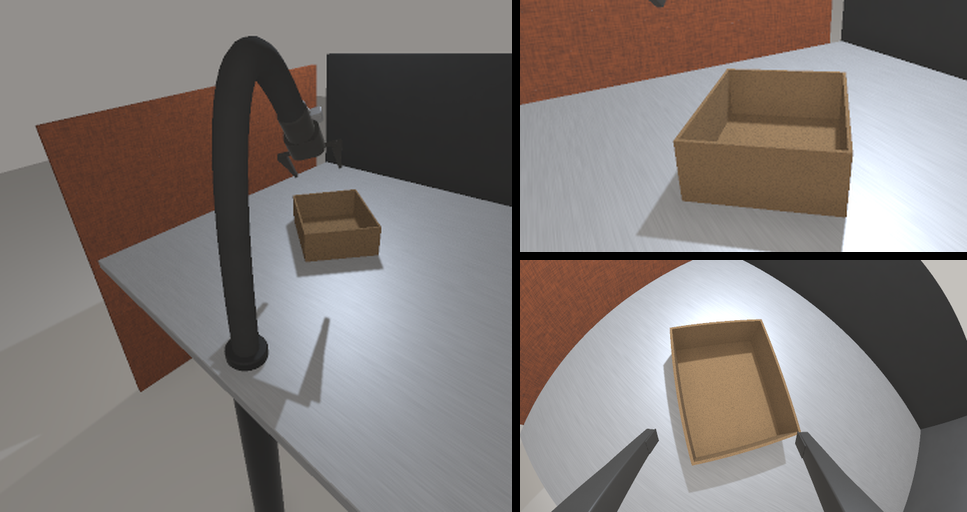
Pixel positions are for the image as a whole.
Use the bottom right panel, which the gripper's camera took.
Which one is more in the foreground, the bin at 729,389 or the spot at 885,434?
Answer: bin at 729,389
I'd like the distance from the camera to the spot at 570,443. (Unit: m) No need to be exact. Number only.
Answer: 0.24
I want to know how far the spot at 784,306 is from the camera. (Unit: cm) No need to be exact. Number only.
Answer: 53
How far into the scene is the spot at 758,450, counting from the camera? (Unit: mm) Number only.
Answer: 357
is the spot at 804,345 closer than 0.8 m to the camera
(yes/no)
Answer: yes
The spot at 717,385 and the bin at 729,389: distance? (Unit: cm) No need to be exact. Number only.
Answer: 3
